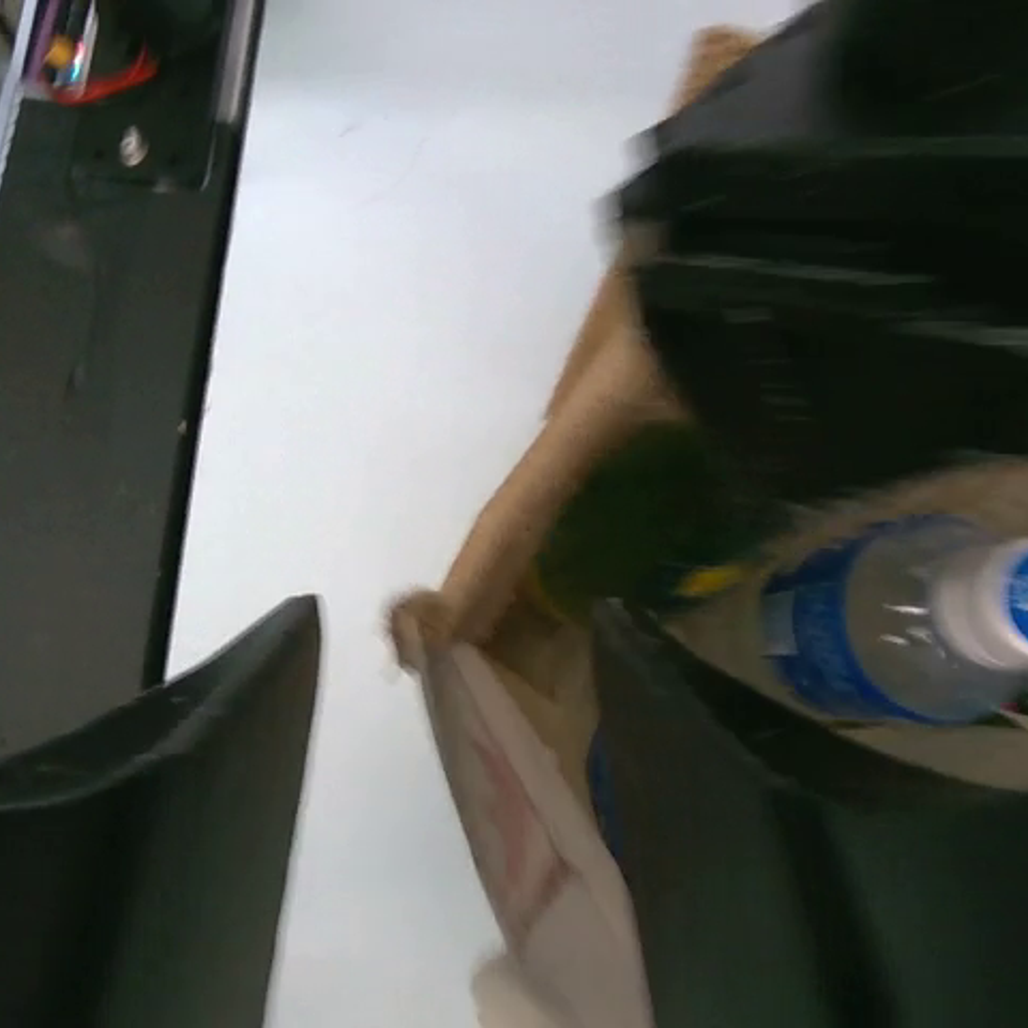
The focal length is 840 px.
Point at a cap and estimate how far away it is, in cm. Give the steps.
Location: (1020, 605)
Edge pixels: (1026, 538), (1026, 669)
Apparent size = 669 - 538 = 131 px
Actual size ~ 3.1 cm
Depth = focal length * actual size / apparent size = 840 * 3.1 / 131 = 19.9 cm
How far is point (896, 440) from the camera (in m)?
0.121
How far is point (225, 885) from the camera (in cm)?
8.6
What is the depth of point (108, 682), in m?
0.390
